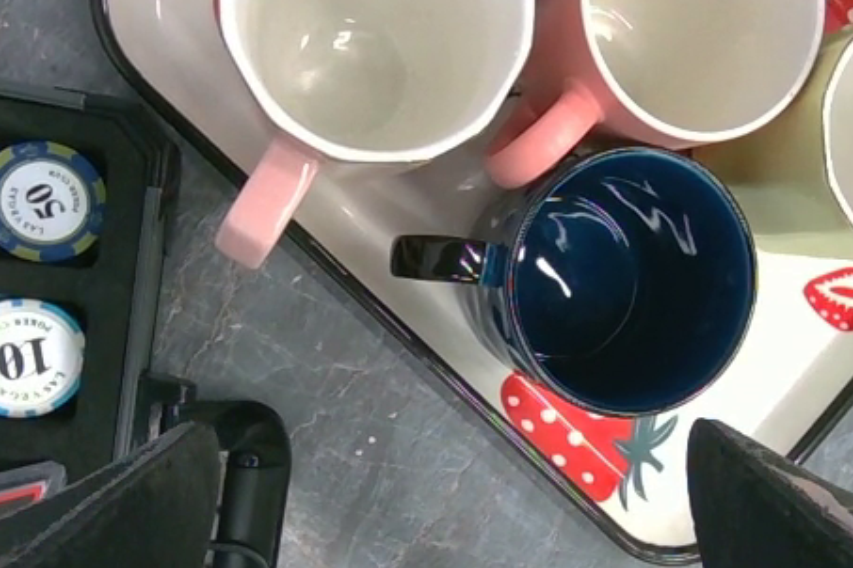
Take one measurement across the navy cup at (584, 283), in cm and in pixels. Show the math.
Real size ~ 8.5 cm
Endpoints: (539, 182), (643, 414)
Apparent size = sqrt((643 - 539)**2 + (414 - 182)**2) = 254 px
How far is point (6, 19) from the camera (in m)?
0.296
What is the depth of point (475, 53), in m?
0.243
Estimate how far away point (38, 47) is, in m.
0.299
